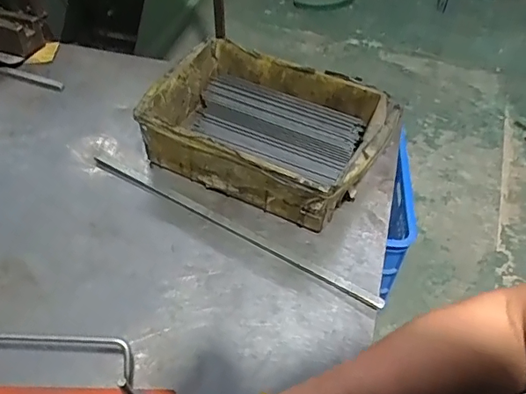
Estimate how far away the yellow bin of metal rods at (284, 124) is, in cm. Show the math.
Opposite edges: (154, 83), (368, 171)
Physical span ≈ 26.8 cm
Span in the image = √((368 − 154)² + (171 − 83)²) = 231 px
Focal length ≈ 500 px
Distance from the camera = focal length × physical span ÷ span in the image = 500 × 26.8 ÷ 231 = 58.0 cm
